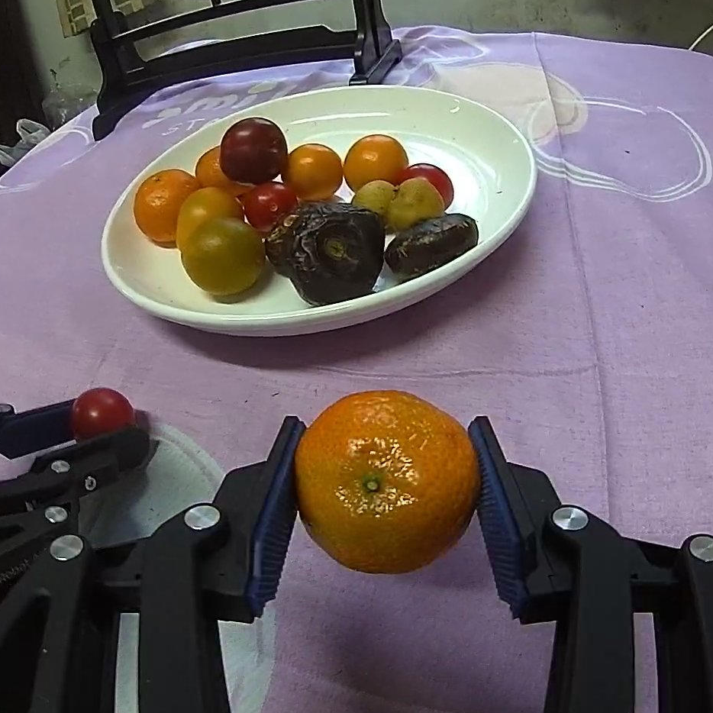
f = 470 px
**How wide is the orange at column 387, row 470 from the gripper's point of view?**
roughly 0.040 m

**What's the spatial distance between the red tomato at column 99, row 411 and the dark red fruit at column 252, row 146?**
roughly 0.157 m

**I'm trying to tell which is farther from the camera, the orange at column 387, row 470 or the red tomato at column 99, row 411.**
the red tomato

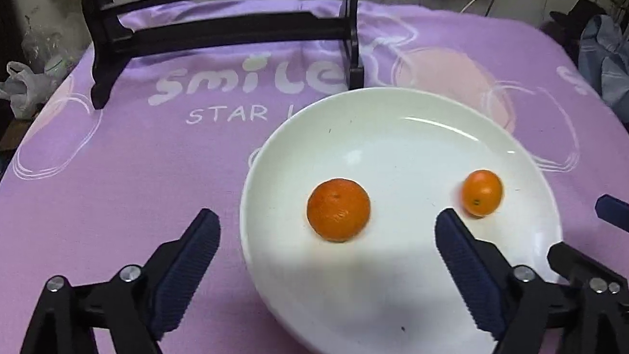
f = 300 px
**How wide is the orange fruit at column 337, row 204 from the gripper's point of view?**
roughly 0.044 m

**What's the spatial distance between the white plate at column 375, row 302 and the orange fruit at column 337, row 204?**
roughly 0.074 m

